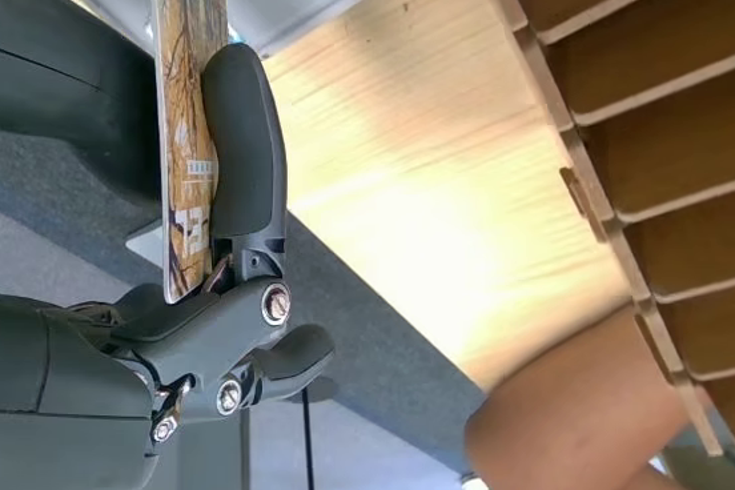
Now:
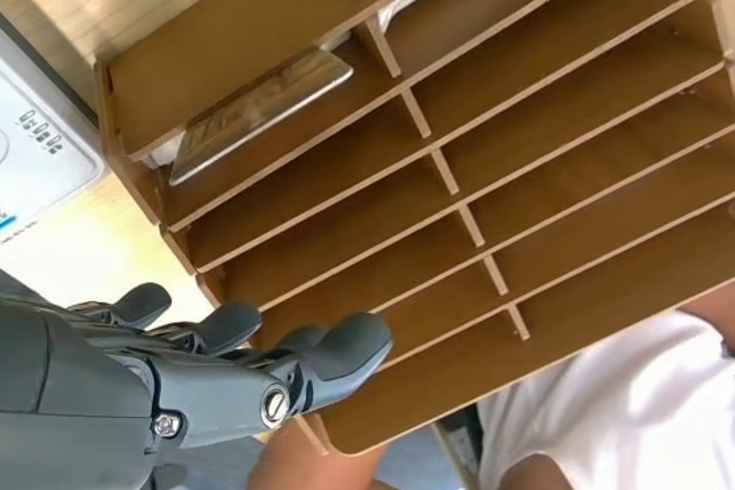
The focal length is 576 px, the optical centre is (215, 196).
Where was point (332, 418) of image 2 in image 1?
[732, 402]
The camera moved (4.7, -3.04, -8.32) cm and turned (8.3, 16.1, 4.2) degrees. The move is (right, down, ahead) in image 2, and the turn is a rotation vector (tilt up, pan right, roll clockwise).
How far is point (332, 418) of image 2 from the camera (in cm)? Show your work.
Match in image 1: (732, 402)
Lens distortion: small
Without the rotation = (732, 402) rotated by (-8.3, -16.1, -4.2) degrees = (525, 425)
Parallax in x = 525 - 332 = 193 px
Pixels from centre = 525 - 215 = 310 px
Depth = (focal length * move right - pixels from centre * move ahead) / parallax = (576 * 4.7 - 310 * (-8.32)) / 193 = (2707.2 - (-2579.2)) / 193 = 5286.4 / 193 = 27.4 cm
